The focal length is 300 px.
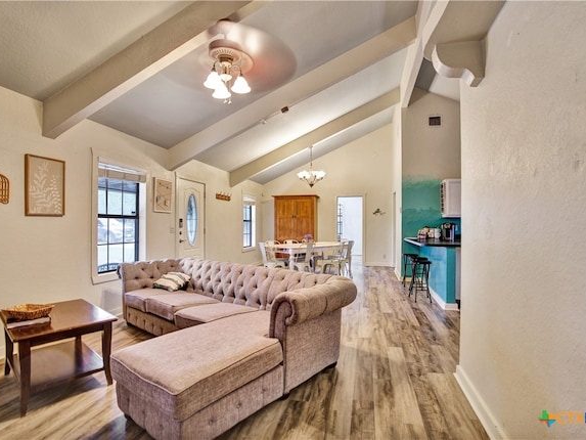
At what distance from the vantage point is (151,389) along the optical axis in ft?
4.94

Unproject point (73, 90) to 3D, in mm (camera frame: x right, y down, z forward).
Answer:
(-2059, -1212, 2875)

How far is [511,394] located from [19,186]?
402 cm

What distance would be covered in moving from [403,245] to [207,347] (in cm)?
517

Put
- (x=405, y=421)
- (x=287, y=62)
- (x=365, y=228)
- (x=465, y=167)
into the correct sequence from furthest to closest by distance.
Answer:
(x=365, y=228)
(x=287, y=62)
(x=465, y=167)
(x=405, y=421)

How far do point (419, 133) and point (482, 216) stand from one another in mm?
4650

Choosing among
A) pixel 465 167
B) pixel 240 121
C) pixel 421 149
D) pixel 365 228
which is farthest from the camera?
pixel 365 228

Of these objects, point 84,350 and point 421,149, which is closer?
point 84,350

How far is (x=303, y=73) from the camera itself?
4.04 m

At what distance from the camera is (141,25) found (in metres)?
2.54

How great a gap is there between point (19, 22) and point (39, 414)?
8.76ft

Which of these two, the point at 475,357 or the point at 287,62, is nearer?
the point at 475,357

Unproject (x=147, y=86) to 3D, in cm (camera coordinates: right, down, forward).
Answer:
(-160, -147, 336)

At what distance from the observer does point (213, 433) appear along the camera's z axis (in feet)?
5.20

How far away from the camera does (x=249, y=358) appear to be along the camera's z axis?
68.4 inches

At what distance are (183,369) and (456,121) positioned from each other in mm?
6301

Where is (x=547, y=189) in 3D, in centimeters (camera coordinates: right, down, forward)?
(102, -12, 119)

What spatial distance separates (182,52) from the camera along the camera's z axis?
2.65 metres

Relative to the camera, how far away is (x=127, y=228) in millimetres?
4253

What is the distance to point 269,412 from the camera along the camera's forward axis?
190 cm

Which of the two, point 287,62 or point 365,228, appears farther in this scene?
point 365,228

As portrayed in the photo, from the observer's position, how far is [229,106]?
13.7 feet

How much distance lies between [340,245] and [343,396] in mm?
3932
